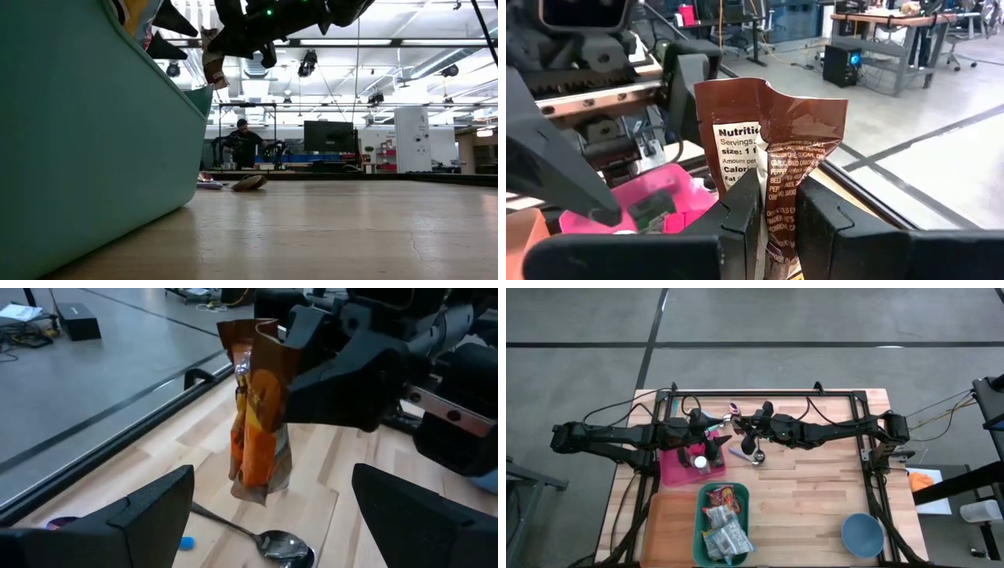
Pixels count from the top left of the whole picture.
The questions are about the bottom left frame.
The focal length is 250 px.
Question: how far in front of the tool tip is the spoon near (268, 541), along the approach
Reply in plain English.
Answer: Around 6.7 in forward.

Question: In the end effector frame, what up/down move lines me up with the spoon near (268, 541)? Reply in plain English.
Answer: Target offset 7.8 in down.

